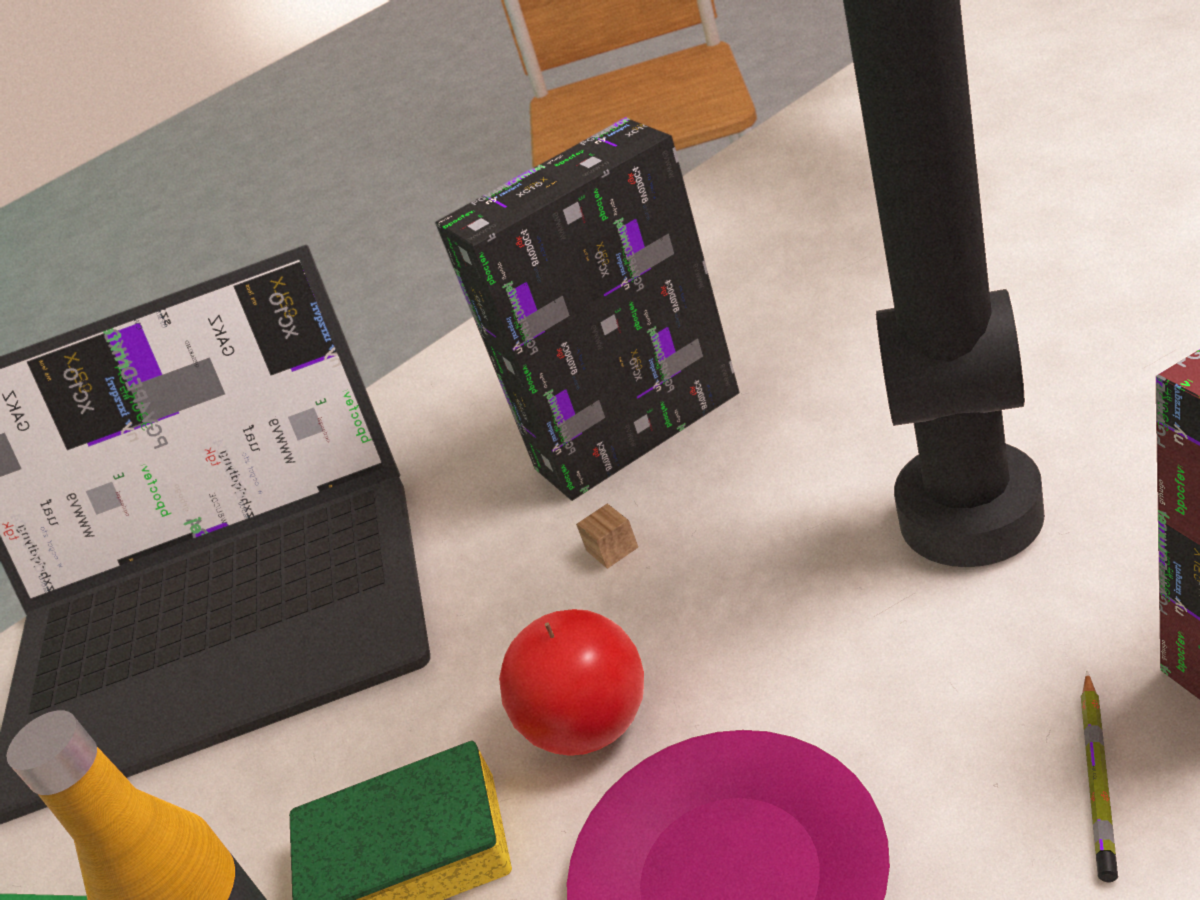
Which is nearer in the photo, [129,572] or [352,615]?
[352,615]

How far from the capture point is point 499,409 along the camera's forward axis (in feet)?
3.409

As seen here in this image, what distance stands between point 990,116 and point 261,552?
766 millimetres

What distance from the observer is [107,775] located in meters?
0.538

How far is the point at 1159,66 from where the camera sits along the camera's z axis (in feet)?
3.851

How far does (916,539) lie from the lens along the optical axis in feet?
2.538

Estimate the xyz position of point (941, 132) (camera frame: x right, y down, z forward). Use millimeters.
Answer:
(159, -148, 595)

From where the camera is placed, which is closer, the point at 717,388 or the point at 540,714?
the point at 540,714

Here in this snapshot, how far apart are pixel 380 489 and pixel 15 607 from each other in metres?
1.960

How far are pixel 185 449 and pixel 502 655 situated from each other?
1.054 ft

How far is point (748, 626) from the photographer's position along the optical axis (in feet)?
2.560

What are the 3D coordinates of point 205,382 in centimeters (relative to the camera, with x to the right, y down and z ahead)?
(-29.7, -5.1, 96.0)

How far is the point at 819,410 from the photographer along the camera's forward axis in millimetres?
923

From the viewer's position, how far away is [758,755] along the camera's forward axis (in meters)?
0.688

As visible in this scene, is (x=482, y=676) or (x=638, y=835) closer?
(x=638, y=835)

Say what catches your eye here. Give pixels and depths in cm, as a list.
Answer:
- box (594, 303): 85.9 cm
- laptop (200, 522): 97.9 cm

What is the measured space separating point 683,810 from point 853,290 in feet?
1.637

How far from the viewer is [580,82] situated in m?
2.728
